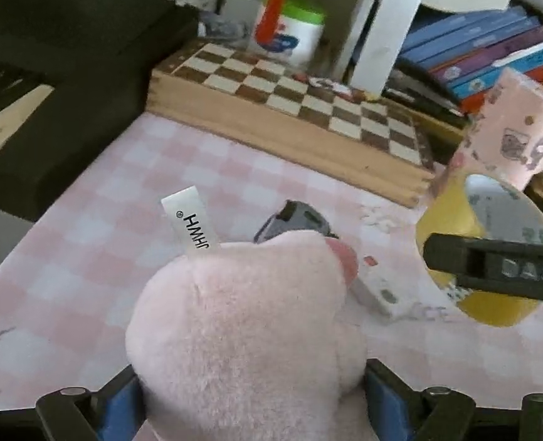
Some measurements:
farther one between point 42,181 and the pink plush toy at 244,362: point 42,181
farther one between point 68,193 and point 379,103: point 379,103
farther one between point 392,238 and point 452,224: point 392,238
